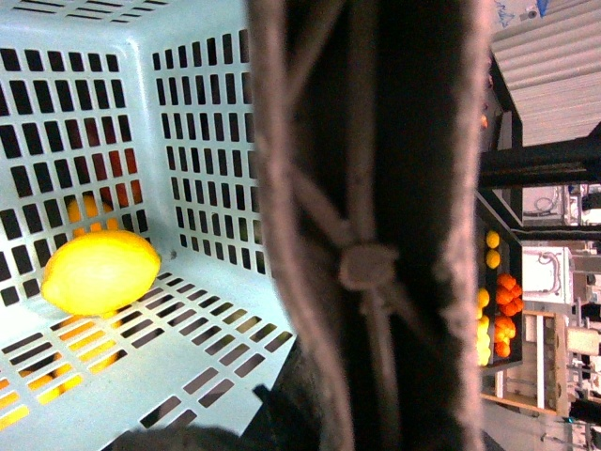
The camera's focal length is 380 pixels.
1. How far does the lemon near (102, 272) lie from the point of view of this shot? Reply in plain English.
From where the picture was taken, the lemon near (102, 272) is about 26.1 centimeters away.
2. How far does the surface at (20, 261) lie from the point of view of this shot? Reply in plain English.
From where the picture was taken, the surface at (20, 261) is about 26.9 centimeters away.
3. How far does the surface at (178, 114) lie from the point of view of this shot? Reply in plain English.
From where the picture was taken, the surface at (178, 114) is about 29.9 centimeters away.
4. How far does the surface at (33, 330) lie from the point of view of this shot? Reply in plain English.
From where the picture was taken, the surface at (33, 330) is about 27.0 centimeters away.
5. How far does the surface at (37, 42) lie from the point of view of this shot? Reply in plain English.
From where the picture was taken, the surface at (37, 42) is about 24.4 centimeters away.
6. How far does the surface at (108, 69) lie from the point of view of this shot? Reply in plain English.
From where the picture was taken, the surface at (108, 69) is about 28.3 centimeters away.
